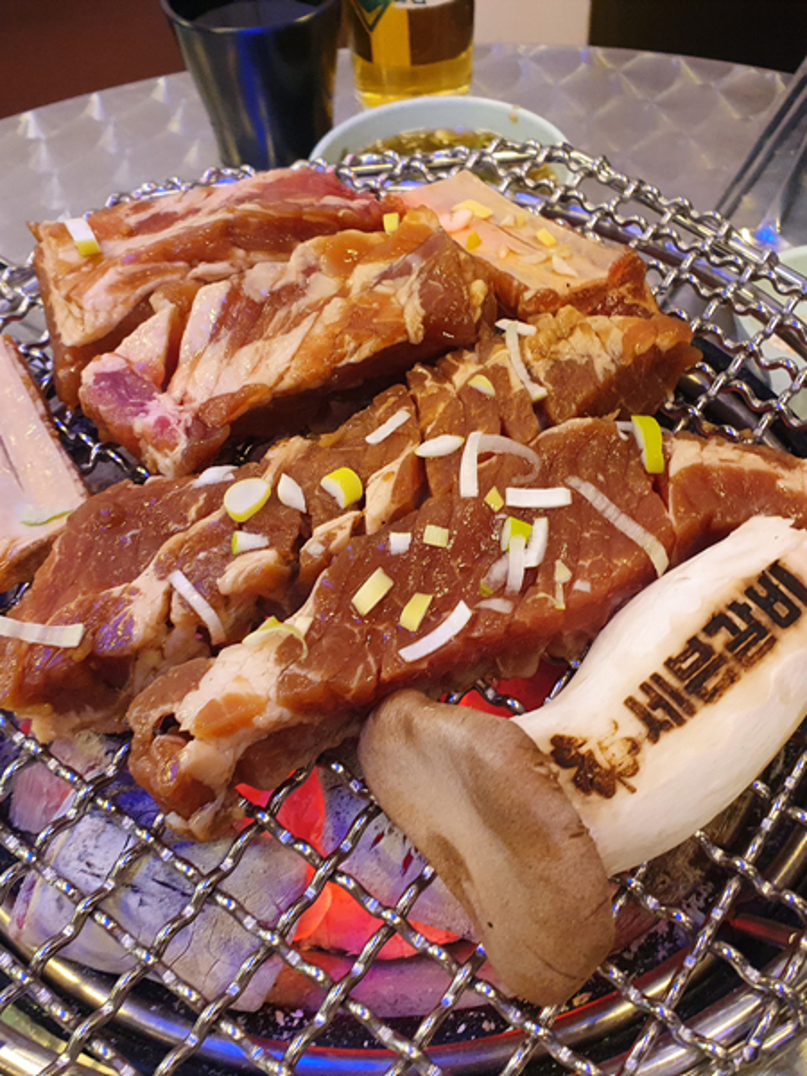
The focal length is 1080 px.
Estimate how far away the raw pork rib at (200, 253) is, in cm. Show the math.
Edge pixels: (39, 291), (385, 212)
Real size ≈ 11.0 cm
Apparent size = √((385 − 39)² + (291 − 212)²) = 355 px
Depth = focal length × real size ÷ apparent size = 1080 × 11.0 ÷ 355 = 33.5 cm
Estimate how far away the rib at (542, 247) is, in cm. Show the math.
Edge pixels: (400, 193), (654, 315)
Real size ≈ 8.9 cm
Apparent size = √((654 − 400)² + (315 − 193)²) = 282 px
Depth = focal length × real size ÷ apparent size = 1080 × 8.9 ÷ 282 = 34.1 cm
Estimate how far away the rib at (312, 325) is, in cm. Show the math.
Edge pixels: (96, 426), (469, 254)
Real size ≈ 11.9 cm
Apparent size = √((469 − 96)² + (426 − 254)²) = 411 px
Depth = focal length × real size ÷ apparent size = 1080 × 11.9 ÷ 411 = 31.3 cm
